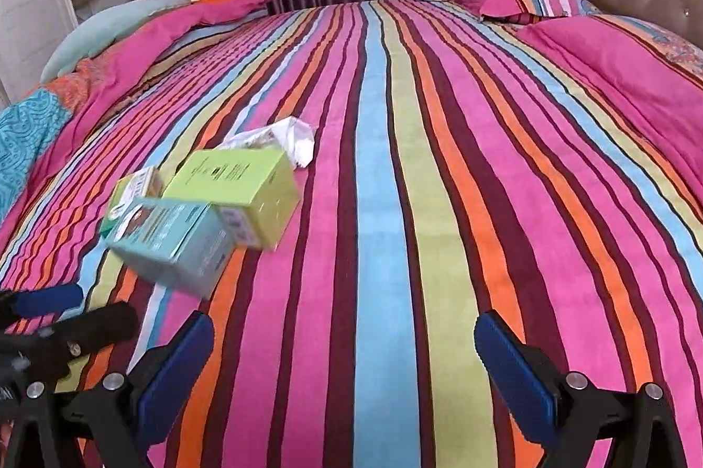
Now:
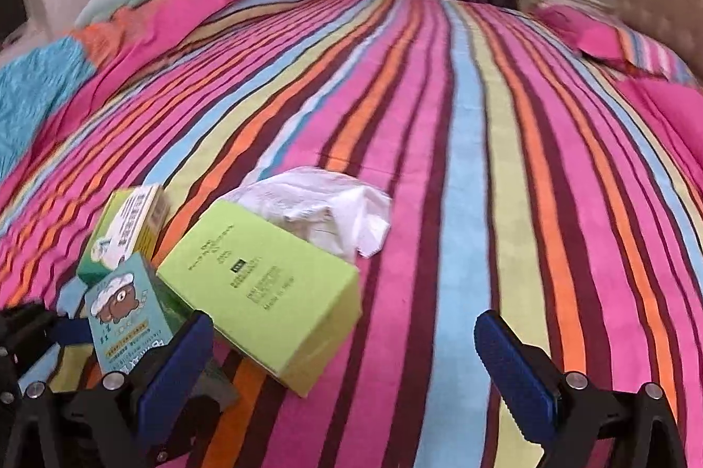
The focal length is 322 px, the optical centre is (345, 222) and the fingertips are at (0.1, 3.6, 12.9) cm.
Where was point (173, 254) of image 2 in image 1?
[173, 181]
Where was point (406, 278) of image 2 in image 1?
[332, 174]
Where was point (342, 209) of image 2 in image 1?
[278, 130]
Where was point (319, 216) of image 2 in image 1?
[266, 138]
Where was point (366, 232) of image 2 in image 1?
[300, 149]
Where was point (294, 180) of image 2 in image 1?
[248, 132]
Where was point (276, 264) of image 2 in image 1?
[238, 162]
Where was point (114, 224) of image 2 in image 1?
[125, 195]
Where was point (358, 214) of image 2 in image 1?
[287, 133]
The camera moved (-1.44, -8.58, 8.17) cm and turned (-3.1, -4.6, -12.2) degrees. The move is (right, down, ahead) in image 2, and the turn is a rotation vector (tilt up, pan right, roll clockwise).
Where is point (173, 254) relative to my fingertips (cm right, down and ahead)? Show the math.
Match in image 1: (173, 181)
Lens distortion: too large to triangulate
Estimated depth: about 14.2 cm
Right of the camera: about -8.5 cm
Down from the camera: about 1.6 cm
From the fingertips = (right, down, depth) - fingertips = (-8.5, 1.6, 14.2) - (0.1, 3.6, 12.9) = (-8.6, -2.0, 1.3) cm
Between the fingers? no
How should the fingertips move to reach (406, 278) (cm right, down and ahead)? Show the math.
Match in image 1: (332, 174)
Lens distortion: small
Without the rotation = (332, 174) rotated by (3.1, 4.6, 12.2) degrees = (370, 157)
Parallax in y = 157 - 278 = -121 px
Pixels from centre = 157 - 222 = -65 px
Depth = (focal length * move down - pixels from centre * move ahead) / parallax = (322 * (-8.58) - (-65) * 8.17) / (-121) = (-2762.76 - (-531.05)) / (-121) = -2231.71 / (-121) = 18.4 cm
Right of the camera = (x - centre x) * depth / focal length = (406 - 345) * 18.4 / 322 = 3.5 cm
Down from the camera = (y - centre y) * depth / focal length = (278 - 222) * 18.4 / 322 = 3.2 cm
From the fingertips = (right, down, depth) - fingertips = (3.5, 3.2, 18.4) - (0.1, 3.6, 12.9) = (3.4, -0.4, 5.5) cm
Between the fingers? no
